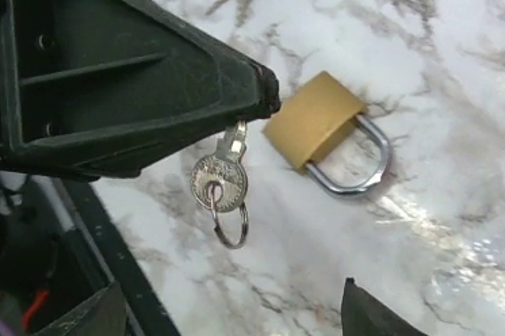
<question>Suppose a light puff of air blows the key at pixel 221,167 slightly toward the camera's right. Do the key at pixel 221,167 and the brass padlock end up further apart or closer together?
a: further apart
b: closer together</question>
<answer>b</answer>
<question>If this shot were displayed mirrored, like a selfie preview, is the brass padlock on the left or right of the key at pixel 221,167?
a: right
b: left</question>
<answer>b</answer>
